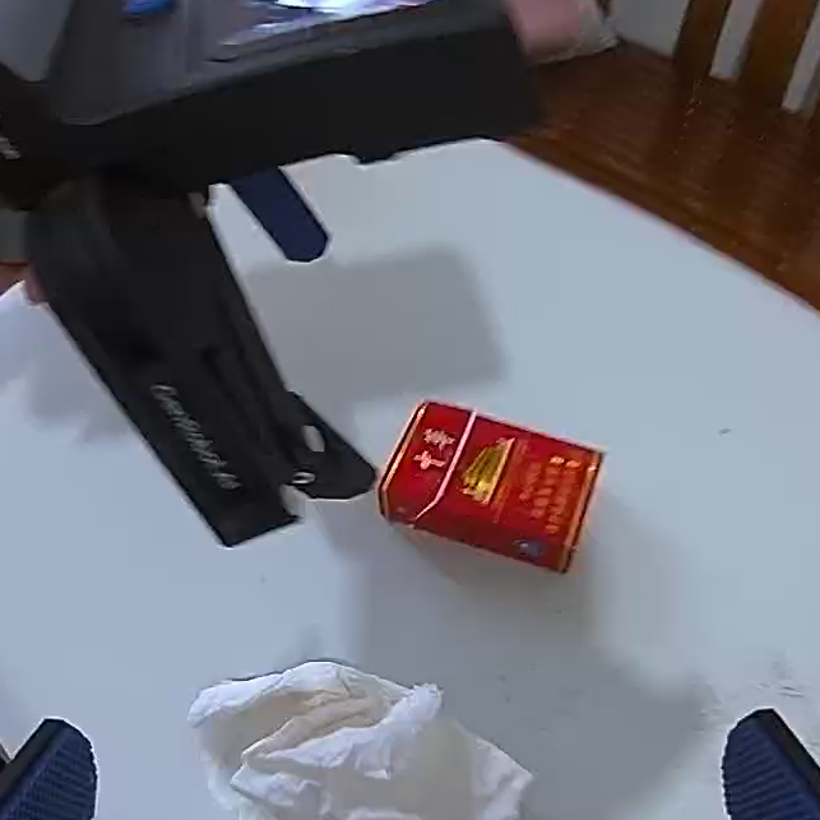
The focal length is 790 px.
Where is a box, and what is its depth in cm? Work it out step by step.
Pixel: (468, 478)
Edge pixels: (393, 454), (586, 513)
Span in the image = sqrt((586 - 393)**2 + (513 - 454)**2) = 202 px
Real span ~ 8.6 cm
Depth = focal length * real span / span in the image = 790 * 8.6 / 202 = 33.6 cm
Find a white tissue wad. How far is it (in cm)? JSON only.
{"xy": [305, 744], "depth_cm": 25.1}
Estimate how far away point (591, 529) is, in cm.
34.3
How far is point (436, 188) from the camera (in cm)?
48.6
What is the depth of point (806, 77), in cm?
96.8
